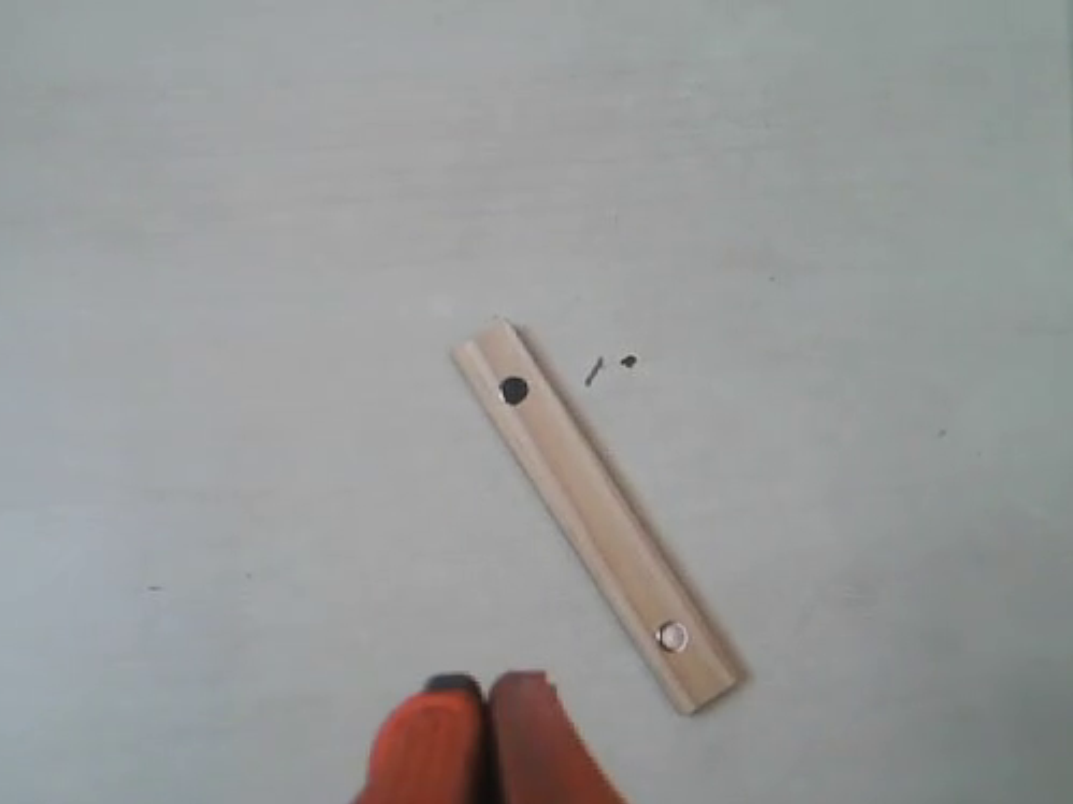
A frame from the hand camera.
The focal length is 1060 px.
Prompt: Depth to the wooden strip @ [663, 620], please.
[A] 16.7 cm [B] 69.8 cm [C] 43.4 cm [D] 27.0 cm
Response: D

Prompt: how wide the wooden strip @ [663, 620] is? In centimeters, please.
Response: 1.8 cm

